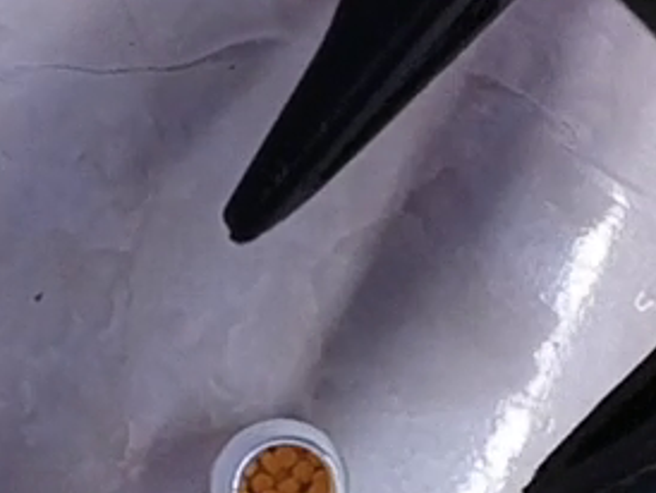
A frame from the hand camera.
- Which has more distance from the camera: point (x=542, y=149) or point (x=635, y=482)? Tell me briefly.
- That's point (x=542, y=149).
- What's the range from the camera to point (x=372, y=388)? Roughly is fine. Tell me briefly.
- About 214 millimeters from the camera.
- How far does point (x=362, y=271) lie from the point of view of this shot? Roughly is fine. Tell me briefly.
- It's roughly 220 millimeters from the lens.
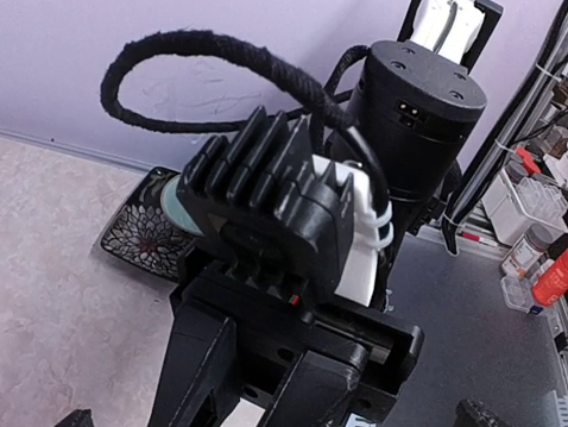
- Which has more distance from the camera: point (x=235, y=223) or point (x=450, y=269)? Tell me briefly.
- That's point (x=450, y=269).
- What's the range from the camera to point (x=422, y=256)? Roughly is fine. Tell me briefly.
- About 688 millimeters from the camera.
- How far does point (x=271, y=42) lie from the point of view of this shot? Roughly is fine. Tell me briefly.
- It's roughly 579 millimeters from the lens.
